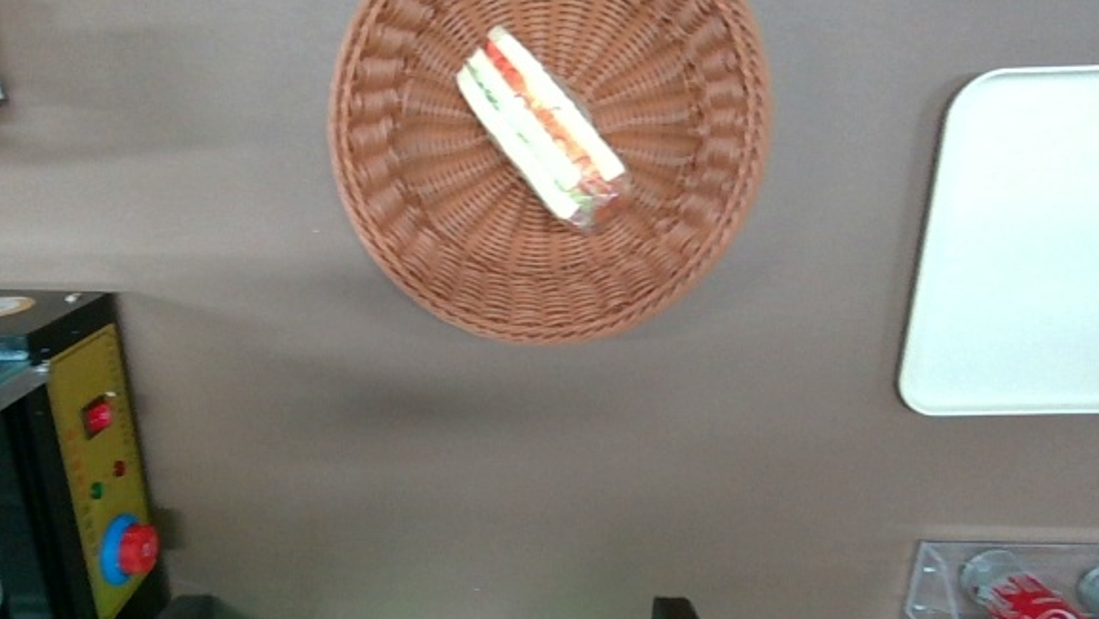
Measured across, the sandwich comes to 53 mm.
Going straight from the basket located at (433, 229) to the tray located at (1014, 248) covers 447 mm.
Between the tray and the sandwich, the one closer to the camera is the sandwich.
The z-distance from the camera to the basket is 562 mm.
